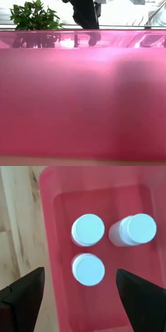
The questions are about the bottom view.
Q: Tell me the end-effector-frame translation to the bottles seen at (87, 229).
A: 11 mm right, then 18 mm up, then 76 mm forward
